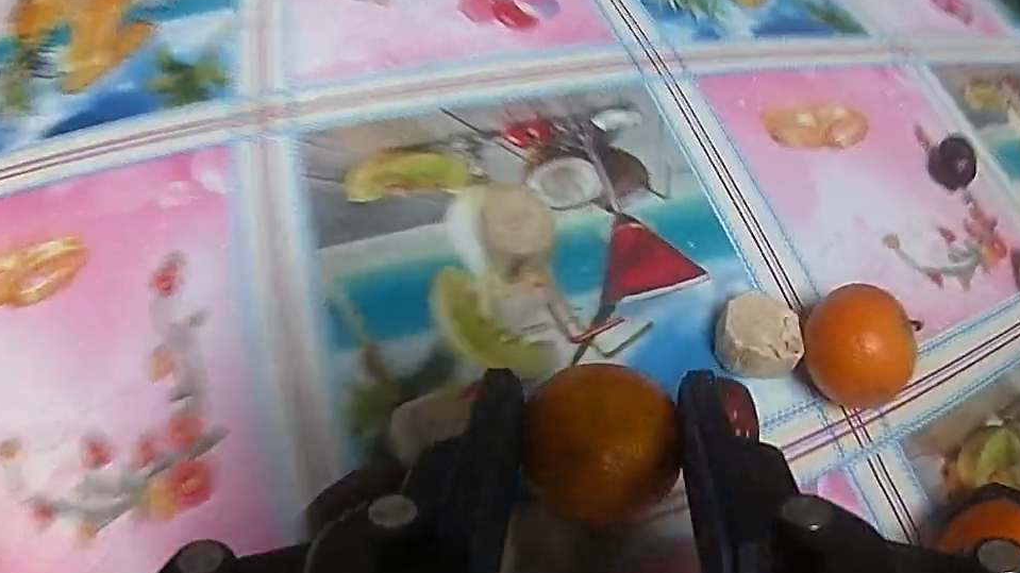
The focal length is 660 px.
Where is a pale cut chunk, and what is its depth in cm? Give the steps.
Position in the image: (758, 336)
Edges: (758, 291), (758, 378)
Size in the image = 378 - 291 = 87 px
Actual size ≈ 2.4 cm
Depth = focal length · actual size / size in the image = 660 · 2.4 / 87 = 18.2 cm
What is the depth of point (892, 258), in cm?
21.8
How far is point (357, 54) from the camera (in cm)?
22.0
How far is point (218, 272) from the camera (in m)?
0.16
